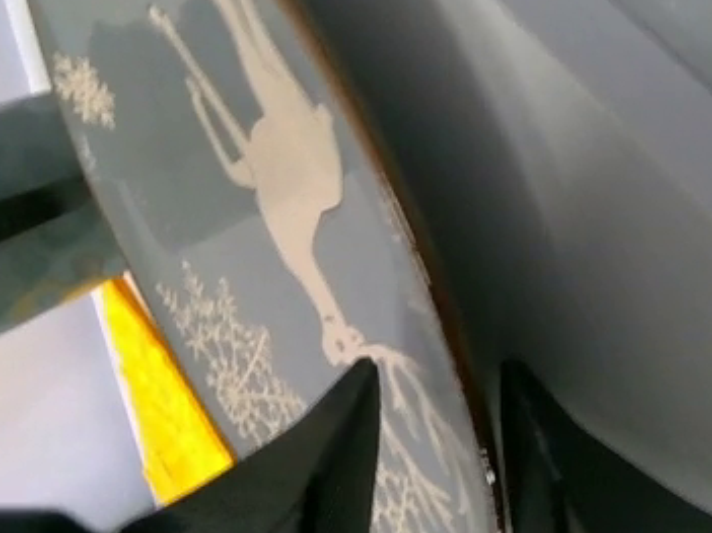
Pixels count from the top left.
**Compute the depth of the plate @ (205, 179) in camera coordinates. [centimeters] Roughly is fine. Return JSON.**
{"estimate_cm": 20}

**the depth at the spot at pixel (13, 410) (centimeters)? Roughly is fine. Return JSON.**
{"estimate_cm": 76}

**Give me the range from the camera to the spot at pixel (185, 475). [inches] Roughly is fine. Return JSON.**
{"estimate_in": 24}

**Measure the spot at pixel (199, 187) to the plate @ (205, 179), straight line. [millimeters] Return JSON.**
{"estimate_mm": 6}

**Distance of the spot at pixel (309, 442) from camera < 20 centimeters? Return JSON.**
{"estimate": true}

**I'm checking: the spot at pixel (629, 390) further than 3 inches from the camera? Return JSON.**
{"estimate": true}

